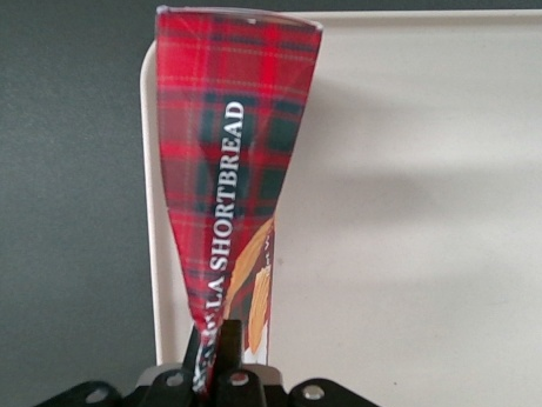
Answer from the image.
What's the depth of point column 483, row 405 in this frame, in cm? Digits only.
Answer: 27.8
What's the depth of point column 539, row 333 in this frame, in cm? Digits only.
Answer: 27.5
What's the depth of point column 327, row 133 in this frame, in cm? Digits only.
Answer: 24.5
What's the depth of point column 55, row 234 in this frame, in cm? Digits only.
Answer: 23.9
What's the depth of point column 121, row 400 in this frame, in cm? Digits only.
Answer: 11.1
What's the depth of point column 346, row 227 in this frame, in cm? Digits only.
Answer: 25.4
